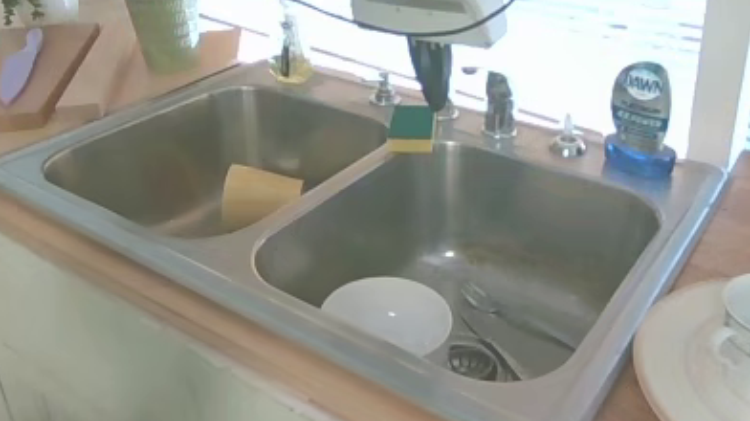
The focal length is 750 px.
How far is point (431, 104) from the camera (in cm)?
89.4
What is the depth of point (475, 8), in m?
0.765
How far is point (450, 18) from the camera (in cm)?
80.0
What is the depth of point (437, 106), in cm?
88.9
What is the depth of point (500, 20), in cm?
78.9
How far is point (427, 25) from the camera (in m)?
0.827
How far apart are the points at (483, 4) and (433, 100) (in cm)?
16.2
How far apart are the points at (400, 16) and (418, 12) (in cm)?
2.8
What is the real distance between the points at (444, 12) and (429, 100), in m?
0.129
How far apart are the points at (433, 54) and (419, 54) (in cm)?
2.1
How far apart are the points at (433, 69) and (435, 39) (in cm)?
4.7
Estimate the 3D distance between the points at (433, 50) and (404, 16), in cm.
5.0
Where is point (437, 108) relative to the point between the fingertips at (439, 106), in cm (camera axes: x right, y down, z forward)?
-0.3, 0.3, -1.3
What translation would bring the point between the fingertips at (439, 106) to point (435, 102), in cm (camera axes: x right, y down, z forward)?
-0.5, -0.4, -1.6
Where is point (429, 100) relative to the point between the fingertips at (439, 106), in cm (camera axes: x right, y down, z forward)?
-1.2, -0.7, -1.1
